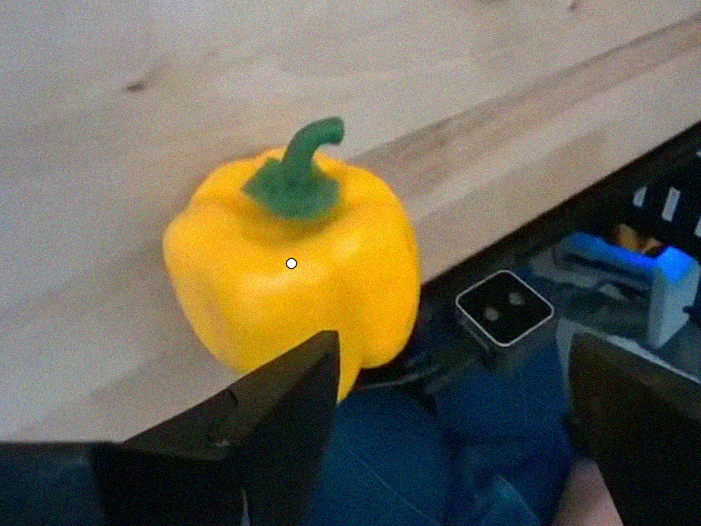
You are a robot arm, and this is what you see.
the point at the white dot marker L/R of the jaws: left
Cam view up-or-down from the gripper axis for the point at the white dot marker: up
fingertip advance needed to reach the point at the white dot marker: 1.0 in
